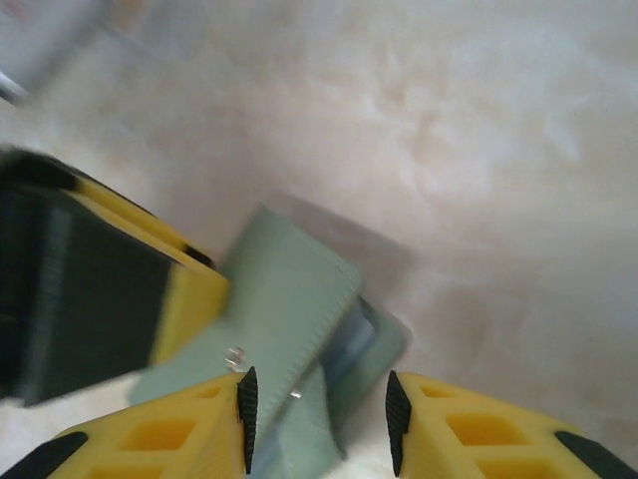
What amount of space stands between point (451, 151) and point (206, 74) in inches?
6.54

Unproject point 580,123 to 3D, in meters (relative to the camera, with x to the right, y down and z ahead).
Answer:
(0.085, -0.039, 0.126)

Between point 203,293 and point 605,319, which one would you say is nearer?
point 605,319

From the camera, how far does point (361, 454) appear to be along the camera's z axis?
0.132m

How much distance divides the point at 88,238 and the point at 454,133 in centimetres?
12.7

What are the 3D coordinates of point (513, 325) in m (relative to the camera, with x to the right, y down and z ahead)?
(0.060, 0.025, 0.120)

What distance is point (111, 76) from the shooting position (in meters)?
0.305

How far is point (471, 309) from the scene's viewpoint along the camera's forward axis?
127mm

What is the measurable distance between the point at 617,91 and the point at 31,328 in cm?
18.9

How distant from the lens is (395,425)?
8.6 centimetres

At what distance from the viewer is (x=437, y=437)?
6.1cm

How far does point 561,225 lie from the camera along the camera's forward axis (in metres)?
0.121

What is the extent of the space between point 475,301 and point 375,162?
68mm

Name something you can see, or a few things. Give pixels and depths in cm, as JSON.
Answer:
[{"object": "card holder", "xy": [289, 299], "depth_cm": 13.6}]

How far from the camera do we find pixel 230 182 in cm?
20.1

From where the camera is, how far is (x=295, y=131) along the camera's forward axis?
18.9 cm
